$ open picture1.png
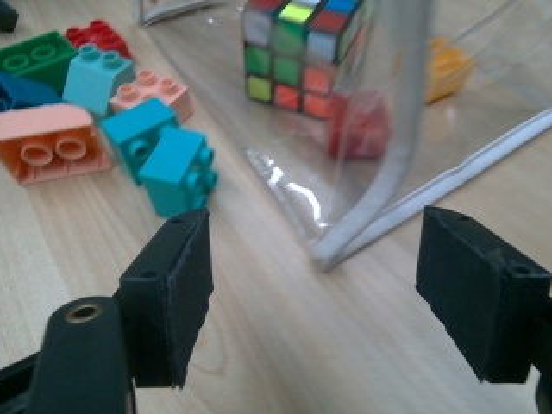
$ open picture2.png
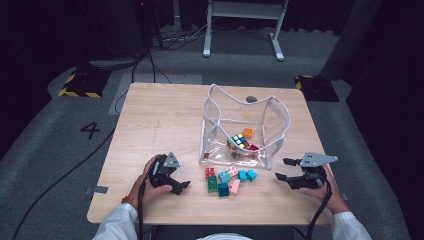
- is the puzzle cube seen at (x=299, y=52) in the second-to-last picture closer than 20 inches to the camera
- Yep.
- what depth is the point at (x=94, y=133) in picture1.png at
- 7.3 inches.
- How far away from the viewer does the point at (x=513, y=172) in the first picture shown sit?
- 8.2 inches.
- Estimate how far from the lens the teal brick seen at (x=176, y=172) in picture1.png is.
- 6.4 inches.
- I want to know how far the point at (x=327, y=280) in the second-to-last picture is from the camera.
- 6.6 inches.
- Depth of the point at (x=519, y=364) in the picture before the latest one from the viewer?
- 2.8 inches.
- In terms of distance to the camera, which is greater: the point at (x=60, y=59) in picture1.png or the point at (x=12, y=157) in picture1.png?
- The point at (x=60, y=59) in picture1.png.
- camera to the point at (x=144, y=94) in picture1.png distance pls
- 8.1 inches.
